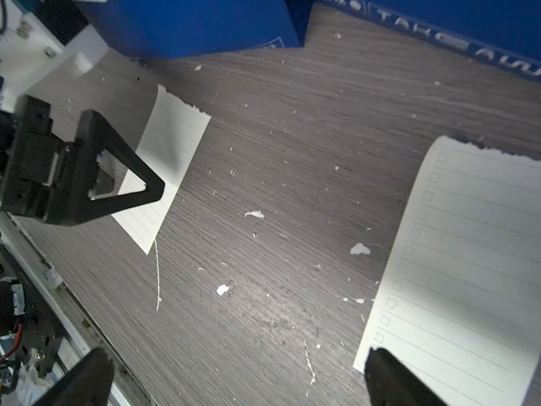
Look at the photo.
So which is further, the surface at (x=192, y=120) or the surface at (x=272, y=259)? the surface at (x=192, y=120)
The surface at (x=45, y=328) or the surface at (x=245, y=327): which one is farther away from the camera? the surface at (x=45, y=328)
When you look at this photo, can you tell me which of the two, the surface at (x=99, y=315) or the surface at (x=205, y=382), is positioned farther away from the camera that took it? the surface at (x=99, y=315)
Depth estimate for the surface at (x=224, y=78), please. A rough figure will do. roughly 235 mm
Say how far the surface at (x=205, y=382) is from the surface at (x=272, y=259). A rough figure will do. roughly 108 mm
